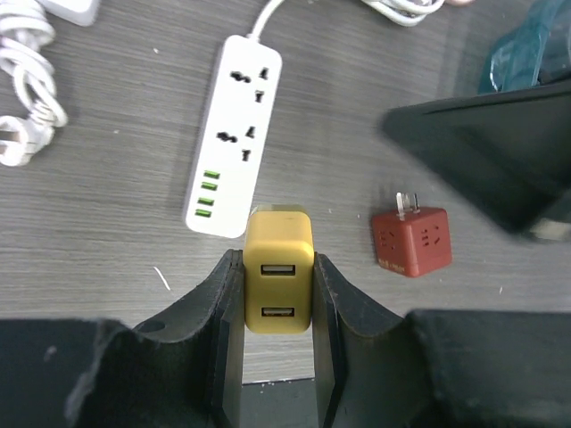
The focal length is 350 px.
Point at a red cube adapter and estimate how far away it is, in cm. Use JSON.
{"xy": [410, 241], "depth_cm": 32.4}
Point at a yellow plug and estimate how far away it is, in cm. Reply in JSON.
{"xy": [278, 284], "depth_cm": 12.6}
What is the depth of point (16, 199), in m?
0.253
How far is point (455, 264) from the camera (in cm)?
42.7
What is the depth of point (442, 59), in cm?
39.0
